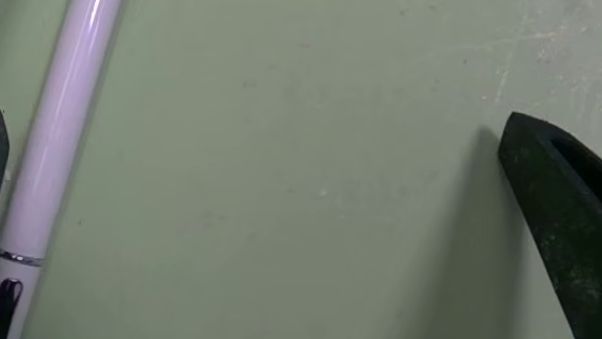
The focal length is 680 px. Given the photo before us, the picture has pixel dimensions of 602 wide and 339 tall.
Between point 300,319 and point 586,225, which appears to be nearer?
point 586,225

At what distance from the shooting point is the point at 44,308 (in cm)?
12.4

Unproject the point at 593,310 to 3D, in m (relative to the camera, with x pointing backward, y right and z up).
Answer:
(-0.100, 0.040, -0.019)

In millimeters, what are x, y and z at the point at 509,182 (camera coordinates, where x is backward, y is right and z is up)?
(-129, 37, -2)

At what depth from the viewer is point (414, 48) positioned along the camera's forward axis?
13.4 centimetres

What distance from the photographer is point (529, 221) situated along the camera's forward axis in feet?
0.392

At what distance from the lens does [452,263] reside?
0.130m

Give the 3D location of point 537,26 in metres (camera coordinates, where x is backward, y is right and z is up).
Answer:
(-0.136, 0.044, 0.027)

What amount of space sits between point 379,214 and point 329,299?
0.060ft

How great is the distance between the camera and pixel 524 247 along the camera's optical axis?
13.2 centimetres

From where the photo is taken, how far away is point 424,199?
0.430 feet

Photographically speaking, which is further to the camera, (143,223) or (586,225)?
(143,223)

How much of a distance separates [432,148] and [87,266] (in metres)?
0.069

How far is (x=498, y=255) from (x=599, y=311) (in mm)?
33

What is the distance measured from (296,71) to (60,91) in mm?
46

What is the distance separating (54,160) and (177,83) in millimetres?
28

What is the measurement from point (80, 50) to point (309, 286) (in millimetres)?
63

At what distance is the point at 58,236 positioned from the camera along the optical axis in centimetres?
12.6

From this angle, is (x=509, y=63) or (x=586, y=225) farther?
(x=509, y=63)

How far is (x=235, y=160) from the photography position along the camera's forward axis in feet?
0.425

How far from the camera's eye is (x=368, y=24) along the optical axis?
134 millimetres
